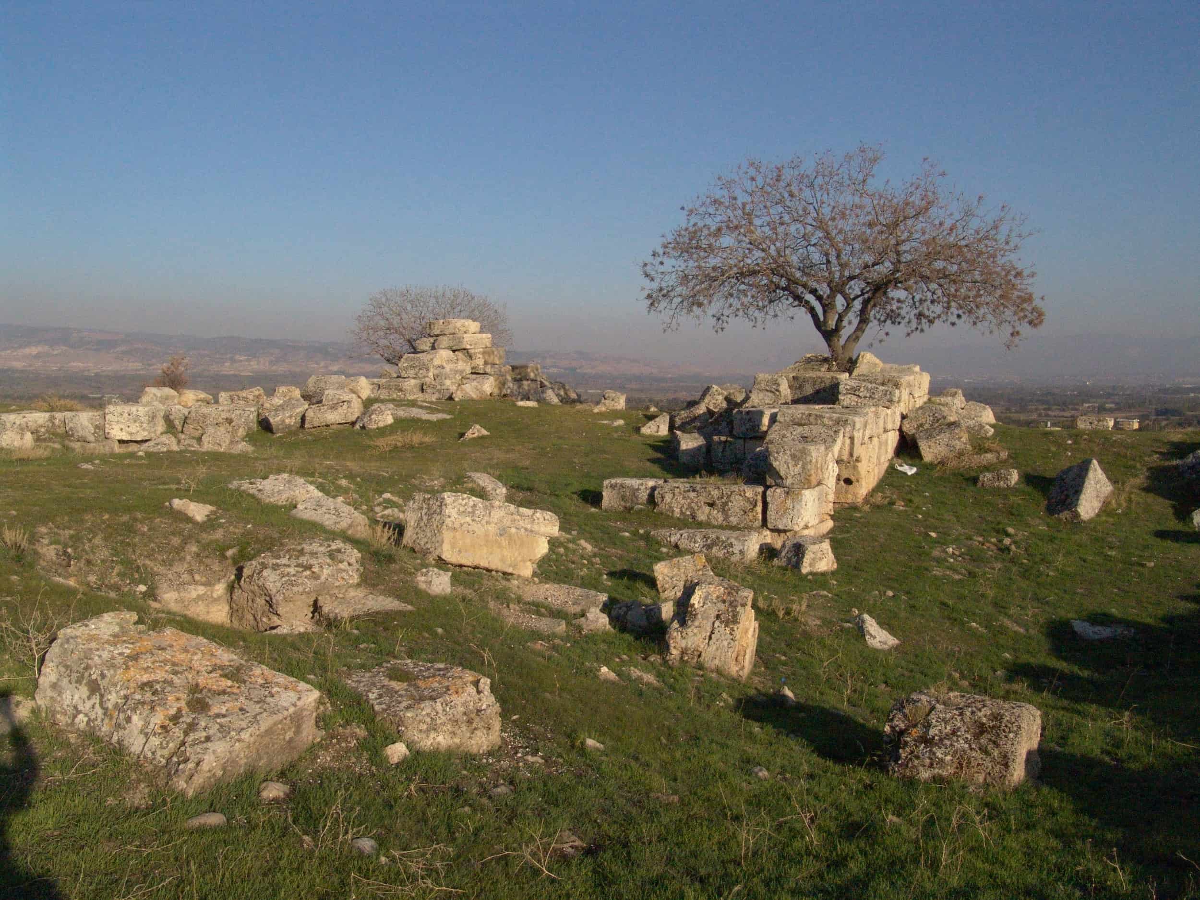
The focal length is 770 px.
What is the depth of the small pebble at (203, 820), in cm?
392.6
